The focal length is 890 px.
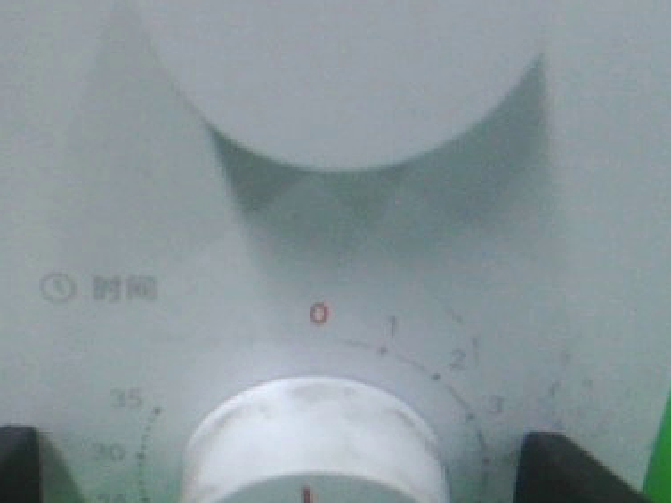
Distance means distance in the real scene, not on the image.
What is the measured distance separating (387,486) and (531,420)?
26mm

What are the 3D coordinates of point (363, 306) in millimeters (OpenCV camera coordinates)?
(4, 7, 111)

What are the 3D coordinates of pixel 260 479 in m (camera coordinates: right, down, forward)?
(-0.009, 0.027, 0.104)

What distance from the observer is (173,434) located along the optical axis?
12.0 centimetres

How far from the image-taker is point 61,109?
0.097 metres

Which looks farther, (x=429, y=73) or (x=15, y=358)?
(x=15, y=358)

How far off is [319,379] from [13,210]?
44 mm

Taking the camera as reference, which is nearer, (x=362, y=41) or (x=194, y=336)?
(x=362, y=41)

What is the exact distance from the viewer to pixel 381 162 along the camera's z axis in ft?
0.275

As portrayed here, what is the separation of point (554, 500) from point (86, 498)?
0.209ft

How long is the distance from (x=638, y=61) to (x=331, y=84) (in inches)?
1.48

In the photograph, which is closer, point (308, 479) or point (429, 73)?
point (429, 73)

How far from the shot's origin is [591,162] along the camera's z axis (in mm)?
103

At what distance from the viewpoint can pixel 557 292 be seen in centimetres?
11.2

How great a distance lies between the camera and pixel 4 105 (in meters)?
0.097

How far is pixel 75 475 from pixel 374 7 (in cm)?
8.0

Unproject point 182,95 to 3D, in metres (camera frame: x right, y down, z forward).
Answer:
(-0.014, -0.014, 0.080)

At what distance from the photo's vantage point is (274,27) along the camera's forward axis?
77 millimetres

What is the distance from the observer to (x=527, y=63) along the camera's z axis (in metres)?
0.080

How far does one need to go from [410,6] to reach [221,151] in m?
0.032

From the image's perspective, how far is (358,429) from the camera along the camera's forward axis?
110 millimetres
